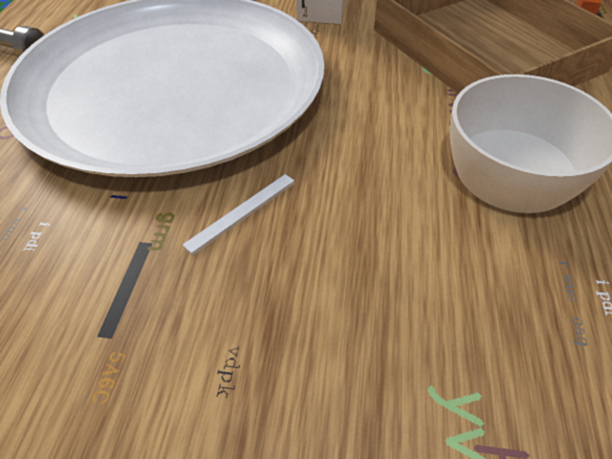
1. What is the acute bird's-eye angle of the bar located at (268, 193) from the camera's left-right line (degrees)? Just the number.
45
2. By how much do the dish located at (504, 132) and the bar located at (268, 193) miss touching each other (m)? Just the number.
0.116
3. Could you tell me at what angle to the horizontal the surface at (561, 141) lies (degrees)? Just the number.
68
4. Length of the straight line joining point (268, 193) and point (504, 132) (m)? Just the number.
0.196
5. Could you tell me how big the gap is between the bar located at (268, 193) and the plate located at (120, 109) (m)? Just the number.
0.027
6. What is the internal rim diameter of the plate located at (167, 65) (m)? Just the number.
0.262
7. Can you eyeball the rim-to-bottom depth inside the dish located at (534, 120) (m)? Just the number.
0.042
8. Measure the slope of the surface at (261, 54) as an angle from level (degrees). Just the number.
0
